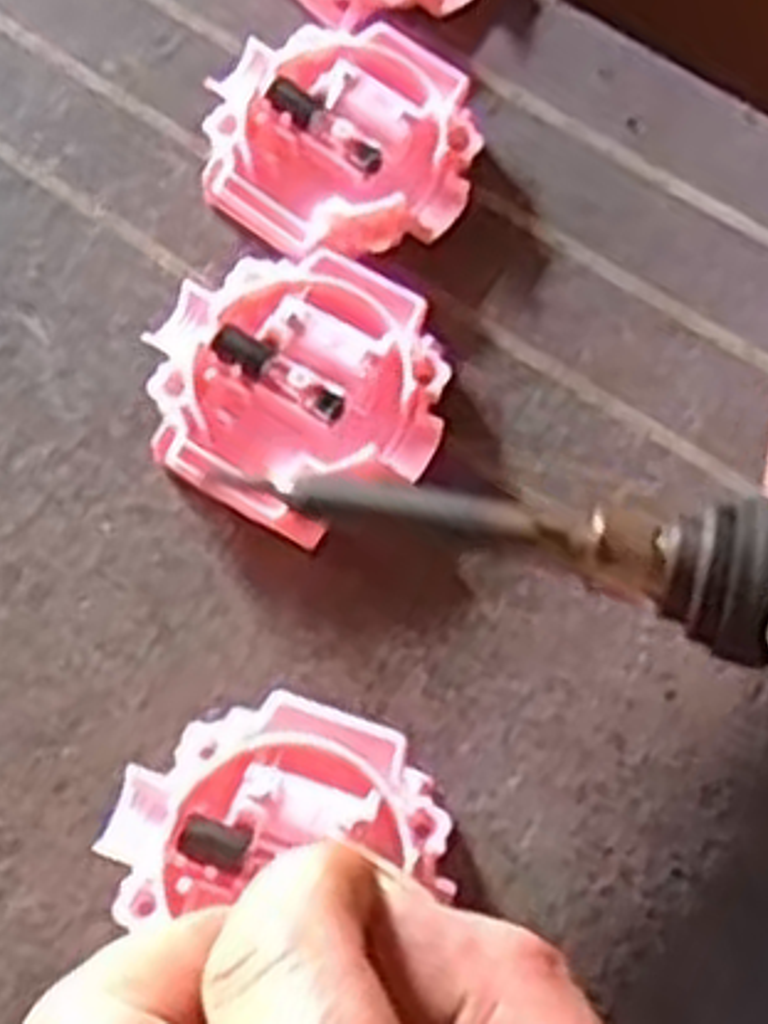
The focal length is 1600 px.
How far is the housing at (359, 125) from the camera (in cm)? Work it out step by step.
Edges: (204, 135), (482, 137)
Physical span ≈ 5.6 cm
Span in the image = √((482 − 204)² + (137 − 135)²) = 278 px
Distance = focal length × physical span / span in the image = 1600 × 5.6 / 278 = 32.2 cm
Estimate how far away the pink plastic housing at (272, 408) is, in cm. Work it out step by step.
Edges: (146, 384), (448, 384)
Physical span ≈ 5.6 cm
Span in the image = 448 − 146 = 302 px
Distance = focal length × physical span / span in the image = 1600 × 5.6 / 302 = 29.7 cm
